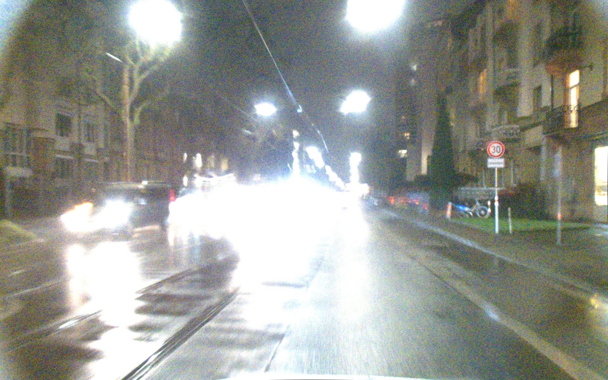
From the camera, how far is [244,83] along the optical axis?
34.5 metres

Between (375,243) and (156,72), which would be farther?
(156,72)

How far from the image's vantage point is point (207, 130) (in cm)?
3756

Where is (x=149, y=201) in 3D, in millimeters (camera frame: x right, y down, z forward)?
(-5494, 489, 17618)

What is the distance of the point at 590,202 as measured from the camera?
23.4 m

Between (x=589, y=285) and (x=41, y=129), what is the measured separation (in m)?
34.4

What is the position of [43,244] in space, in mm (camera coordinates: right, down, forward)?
(-9006, 1862, 17348)

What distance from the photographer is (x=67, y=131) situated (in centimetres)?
3818

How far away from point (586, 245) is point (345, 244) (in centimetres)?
697

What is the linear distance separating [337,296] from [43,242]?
13644 millimetres

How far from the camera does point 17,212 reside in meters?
23.5

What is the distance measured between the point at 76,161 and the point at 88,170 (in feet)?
5.35

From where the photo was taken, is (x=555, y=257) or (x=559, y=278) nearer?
(x=559, y=278)

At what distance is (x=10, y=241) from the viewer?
53.3ft

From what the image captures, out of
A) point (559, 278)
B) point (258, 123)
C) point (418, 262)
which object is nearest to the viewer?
point (559, 278)

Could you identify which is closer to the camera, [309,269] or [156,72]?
[309,269]

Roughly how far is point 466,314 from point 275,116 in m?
47.9

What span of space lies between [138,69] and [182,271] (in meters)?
18.3

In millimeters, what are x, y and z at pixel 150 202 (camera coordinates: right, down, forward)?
(-5454, 523, 17575)

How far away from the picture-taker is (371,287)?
878 cm

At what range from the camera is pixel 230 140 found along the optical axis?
156ft

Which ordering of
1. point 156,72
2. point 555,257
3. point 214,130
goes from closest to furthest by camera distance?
point 555,257 → point 156,72 → point 214,130

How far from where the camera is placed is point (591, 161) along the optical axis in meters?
23.4
